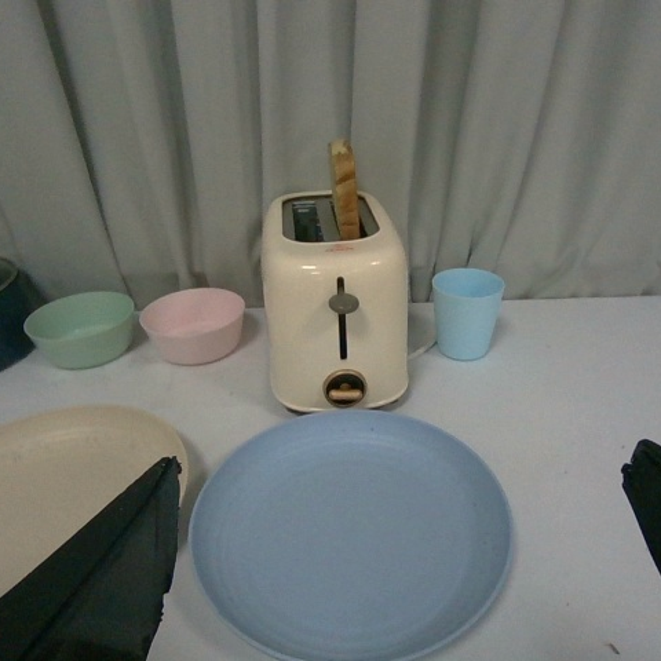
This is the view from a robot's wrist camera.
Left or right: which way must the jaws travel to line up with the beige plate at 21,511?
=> Left
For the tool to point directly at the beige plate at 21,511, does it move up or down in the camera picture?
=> Down
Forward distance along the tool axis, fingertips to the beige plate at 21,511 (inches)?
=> 8.8 inches
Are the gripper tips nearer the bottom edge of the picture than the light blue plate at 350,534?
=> No
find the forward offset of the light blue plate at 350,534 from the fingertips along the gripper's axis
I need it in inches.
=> 7.8 inches
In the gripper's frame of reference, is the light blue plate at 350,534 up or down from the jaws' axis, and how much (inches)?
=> 10.1 inches down
